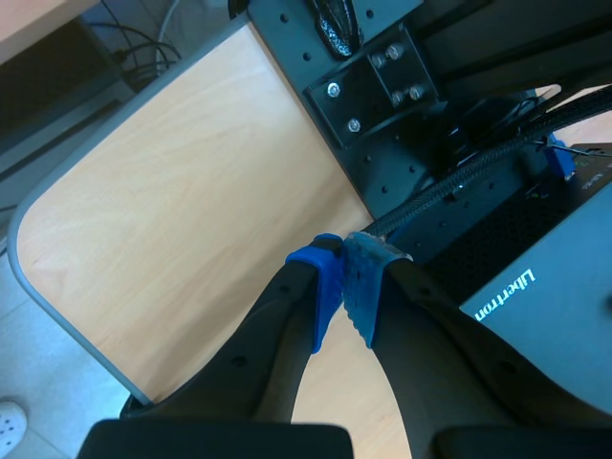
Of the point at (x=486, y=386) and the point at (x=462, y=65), the point at (x=486, y=386) is higher.
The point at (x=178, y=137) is 0.00 m above the tabletop.
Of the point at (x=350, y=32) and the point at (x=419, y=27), the point at (x=350, y=32) is lower.
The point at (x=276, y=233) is 0.00 m above the tabletop.
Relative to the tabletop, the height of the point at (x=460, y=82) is 0.09 m.
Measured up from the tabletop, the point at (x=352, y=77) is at 0.02 m.
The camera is 0.29 m above the tabletop.
